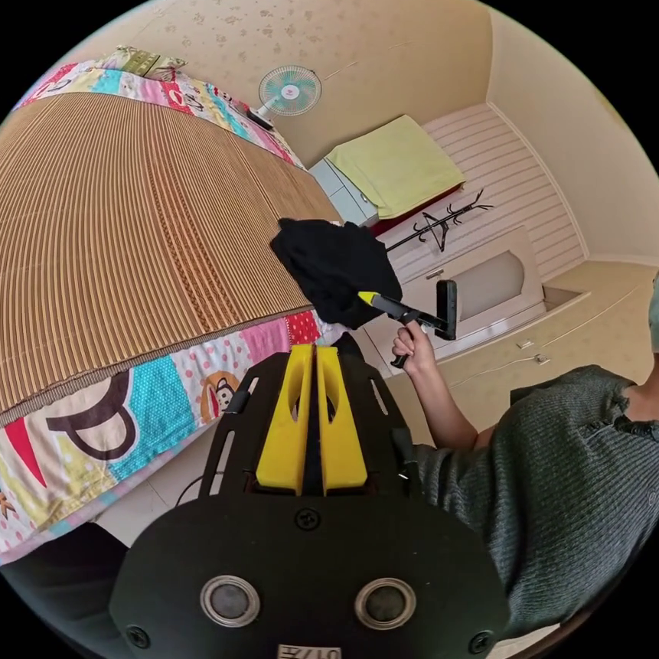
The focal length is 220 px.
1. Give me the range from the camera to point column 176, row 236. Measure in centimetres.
Roughly 33 cm
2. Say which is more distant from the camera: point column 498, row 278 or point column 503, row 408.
Point column 498, row 278
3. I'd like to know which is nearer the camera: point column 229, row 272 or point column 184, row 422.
Point column 184, row 422
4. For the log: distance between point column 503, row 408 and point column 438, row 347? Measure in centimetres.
Roughly 153 cm
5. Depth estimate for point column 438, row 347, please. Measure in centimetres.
Roughly 235 cm
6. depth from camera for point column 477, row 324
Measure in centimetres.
Roughly 218 cm
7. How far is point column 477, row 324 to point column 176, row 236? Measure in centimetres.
Roughly 274 cm
